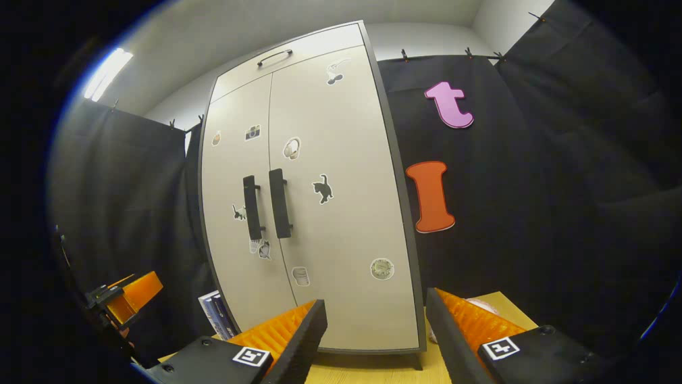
depth order the surface at <260, 314> vs the surface at <514, 220> - farther: The surface at <514, 220>
the surface at <516, 105> to the surface at <514, 220> straight line: 25.0 inches
proximity winner the surface at <499, 173> vs the surface at <472, 340>: The surface at <472, 340>
far object the surface at <396, 290> vs the surface at <294, 174>: The surface at <294, 174>
distance from camera to the surface at <516, 105>: 27.7 inches
